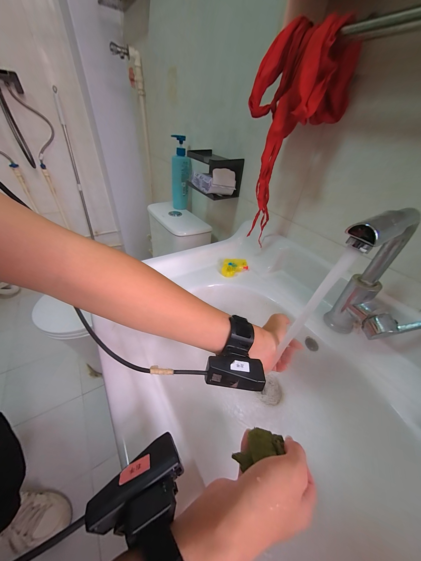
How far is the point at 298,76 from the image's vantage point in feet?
0.980

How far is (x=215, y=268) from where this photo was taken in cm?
52.3

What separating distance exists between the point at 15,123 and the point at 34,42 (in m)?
0.460

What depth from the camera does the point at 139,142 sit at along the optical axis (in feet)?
4.103

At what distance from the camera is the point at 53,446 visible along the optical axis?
79.3cm

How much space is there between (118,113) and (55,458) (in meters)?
1.824

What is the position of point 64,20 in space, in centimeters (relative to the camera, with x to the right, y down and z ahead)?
(-81.1, -144.8, 107.9)

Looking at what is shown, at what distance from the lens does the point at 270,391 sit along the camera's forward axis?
0.407 metres

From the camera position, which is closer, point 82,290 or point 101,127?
point 82,290

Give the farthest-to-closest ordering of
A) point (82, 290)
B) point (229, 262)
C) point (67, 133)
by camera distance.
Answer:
point (67, 133) > point (229, 262) > point (82, 290)

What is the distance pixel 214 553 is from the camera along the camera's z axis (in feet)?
0.427

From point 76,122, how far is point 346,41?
179.2 cm

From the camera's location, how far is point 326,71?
305 millimetres

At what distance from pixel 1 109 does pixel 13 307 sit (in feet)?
4.081

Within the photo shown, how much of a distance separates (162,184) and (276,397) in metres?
1.316

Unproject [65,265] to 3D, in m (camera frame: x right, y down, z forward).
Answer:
(-0.139, -0.014, 0.186)

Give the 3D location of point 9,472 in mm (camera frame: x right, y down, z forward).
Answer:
(-596, 571, 577)

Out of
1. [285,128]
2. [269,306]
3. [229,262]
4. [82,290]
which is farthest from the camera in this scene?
[229,262]

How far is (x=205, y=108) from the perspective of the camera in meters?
0.792

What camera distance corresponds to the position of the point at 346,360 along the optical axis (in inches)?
14.14

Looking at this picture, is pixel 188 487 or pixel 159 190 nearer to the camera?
pixel 188 487

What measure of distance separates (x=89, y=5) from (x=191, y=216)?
1186mm

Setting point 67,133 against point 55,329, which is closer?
point 55,329
